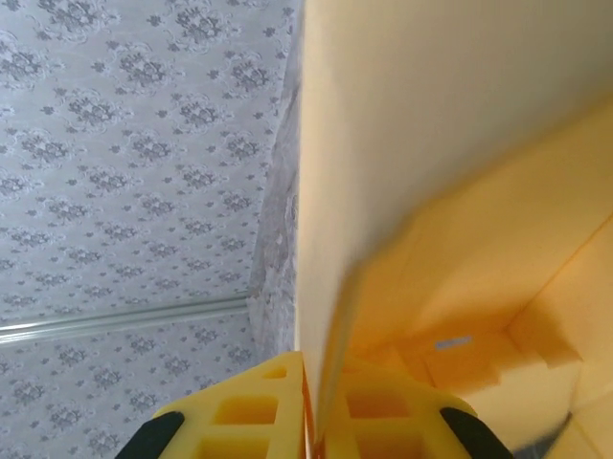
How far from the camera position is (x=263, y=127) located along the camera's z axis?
0.551 m

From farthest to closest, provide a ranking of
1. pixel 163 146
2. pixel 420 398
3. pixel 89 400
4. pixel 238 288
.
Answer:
pixel 238 288
pixel 89 400
pixel 163 146
pixel 420 398

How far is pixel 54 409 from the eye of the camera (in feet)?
2.177

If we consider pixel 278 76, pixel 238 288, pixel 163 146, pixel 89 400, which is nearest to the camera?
pixel 278 76

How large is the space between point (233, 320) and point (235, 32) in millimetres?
613

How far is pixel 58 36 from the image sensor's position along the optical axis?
1.287 feet

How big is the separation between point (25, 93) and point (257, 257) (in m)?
0.407

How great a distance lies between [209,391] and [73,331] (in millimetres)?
841

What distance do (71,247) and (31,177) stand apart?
0.155m

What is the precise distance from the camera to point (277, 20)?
1.450 ft

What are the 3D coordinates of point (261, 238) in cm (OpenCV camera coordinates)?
(-7.8, 1.5, 64.1)

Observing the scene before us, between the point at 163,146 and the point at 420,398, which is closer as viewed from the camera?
the point at 420,398

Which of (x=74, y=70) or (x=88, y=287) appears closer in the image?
(x=74, y=70)

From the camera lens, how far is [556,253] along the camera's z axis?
133 mm

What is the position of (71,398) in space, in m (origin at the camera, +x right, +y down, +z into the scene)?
(-0.435, 0.311, 0.682)

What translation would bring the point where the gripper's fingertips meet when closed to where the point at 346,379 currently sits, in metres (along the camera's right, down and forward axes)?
(0.007, -0.005, -0.018)

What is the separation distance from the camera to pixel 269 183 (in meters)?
0.560

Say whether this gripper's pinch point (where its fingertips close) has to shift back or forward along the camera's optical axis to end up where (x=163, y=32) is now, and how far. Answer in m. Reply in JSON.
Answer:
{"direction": "forward", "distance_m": 0.325}

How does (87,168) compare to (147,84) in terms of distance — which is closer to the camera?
(147,84)

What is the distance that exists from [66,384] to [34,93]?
21.29 inches

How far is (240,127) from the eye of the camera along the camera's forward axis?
540mm

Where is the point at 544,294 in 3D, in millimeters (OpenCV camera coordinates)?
(95, 26, 148)

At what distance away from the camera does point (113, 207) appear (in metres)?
0.585

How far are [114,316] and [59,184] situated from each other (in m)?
0.361

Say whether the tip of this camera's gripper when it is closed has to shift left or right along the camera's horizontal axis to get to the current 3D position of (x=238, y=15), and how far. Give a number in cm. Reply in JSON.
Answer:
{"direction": "left", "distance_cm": 8.1}

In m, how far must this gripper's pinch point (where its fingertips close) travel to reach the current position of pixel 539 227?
0.087

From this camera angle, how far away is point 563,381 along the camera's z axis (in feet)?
0.490
